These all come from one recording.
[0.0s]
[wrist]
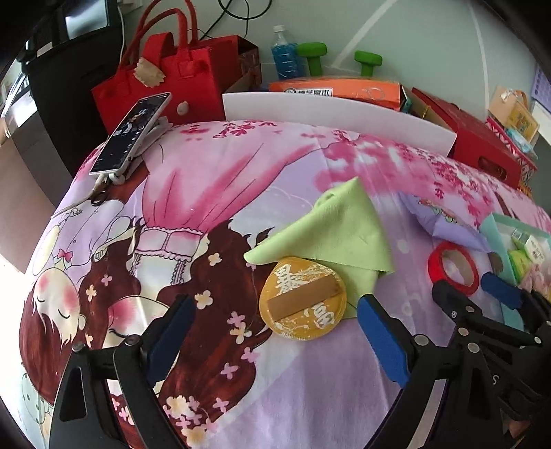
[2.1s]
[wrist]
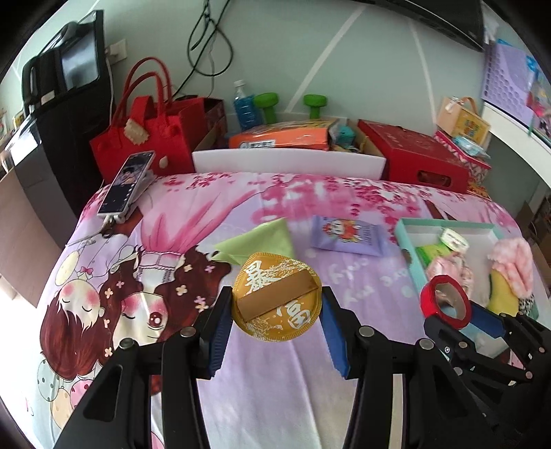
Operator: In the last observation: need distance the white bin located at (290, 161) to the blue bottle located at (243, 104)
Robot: Approximately 30 cm.
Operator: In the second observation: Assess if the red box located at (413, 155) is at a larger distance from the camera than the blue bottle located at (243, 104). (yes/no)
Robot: no
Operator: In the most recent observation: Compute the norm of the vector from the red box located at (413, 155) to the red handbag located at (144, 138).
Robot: Estimated: 64 cm.
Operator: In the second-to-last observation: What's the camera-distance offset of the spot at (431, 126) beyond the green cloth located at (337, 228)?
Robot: Depth difference is 12 cm.
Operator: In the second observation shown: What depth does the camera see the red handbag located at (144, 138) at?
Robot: Somewhere near 38 cm.
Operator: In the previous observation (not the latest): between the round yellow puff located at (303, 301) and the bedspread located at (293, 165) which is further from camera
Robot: The bedspread is more distant.
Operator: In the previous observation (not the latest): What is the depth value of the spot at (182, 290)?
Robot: Approximately 14 cm.
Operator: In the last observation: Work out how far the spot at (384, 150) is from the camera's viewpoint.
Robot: I'd estimate 45 cm.
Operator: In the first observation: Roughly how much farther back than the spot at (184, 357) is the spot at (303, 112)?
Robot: 17 cm.
